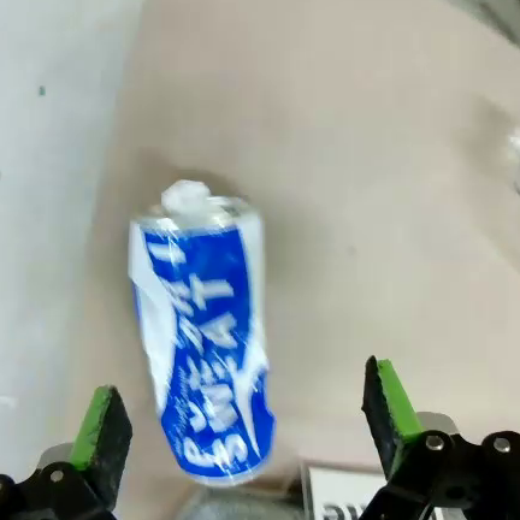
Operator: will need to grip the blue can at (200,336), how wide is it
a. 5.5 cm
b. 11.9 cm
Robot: a
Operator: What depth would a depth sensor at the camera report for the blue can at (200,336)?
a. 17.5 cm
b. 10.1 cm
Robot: a
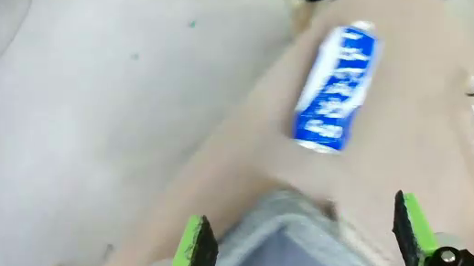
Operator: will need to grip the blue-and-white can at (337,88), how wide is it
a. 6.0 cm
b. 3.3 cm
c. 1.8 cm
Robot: a
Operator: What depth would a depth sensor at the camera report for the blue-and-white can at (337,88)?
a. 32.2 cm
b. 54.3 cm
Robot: a
